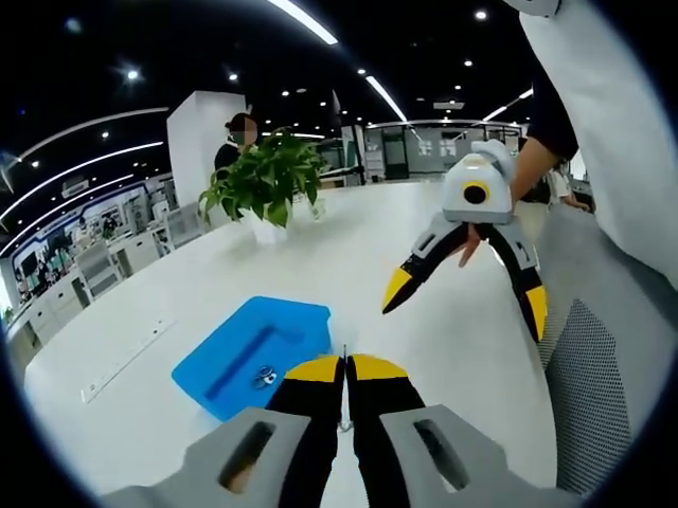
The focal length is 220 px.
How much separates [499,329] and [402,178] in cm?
587.7

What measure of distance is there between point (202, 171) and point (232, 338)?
10.409ft

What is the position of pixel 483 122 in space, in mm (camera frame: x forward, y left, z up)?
(4355, -3758, 3555)

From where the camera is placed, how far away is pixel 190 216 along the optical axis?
7.071ft

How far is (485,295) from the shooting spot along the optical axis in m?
0.293

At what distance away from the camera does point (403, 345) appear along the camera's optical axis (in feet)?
0.798

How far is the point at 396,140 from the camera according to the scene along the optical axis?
5.181 m

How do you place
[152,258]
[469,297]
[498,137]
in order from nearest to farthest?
[469,297]
[152,258]
[498,137]

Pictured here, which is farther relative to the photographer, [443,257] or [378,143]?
[378,143]

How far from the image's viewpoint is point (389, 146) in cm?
530.1

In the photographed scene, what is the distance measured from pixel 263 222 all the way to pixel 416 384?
0.598 m

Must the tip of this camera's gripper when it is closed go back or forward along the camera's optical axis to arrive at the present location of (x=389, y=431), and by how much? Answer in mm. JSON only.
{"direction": "back", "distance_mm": 70}

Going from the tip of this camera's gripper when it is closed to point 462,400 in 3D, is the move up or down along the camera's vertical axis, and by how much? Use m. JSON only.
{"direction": "down", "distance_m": 0.080}

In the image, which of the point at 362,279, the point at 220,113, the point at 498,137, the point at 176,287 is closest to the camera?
the point at 362,279

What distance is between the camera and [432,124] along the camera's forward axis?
4.772 metres

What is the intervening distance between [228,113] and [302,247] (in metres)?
3.461

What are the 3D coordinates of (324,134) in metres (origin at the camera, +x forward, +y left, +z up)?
(5.171, 0.487, 3.079)

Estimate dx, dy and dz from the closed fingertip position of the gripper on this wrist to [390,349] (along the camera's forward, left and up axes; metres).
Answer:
(0.126, -0.051, -0.053)

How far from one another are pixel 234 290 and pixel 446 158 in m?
6.013

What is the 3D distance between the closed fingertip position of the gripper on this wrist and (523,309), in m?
0.161

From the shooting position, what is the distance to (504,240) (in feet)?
0.595

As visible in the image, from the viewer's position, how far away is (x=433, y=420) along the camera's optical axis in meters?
0.048

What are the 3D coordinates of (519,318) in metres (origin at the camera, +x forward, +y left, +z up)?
(0.229, -0.243, -0.088)

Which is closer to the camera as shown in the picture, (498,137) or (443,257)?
(443,257)

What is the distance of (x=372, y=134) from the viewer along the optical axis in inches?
208.42

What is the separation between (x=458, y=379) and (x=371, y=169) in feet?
19.580

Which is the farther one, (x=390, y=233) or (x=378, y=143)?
(x=378, y=143)
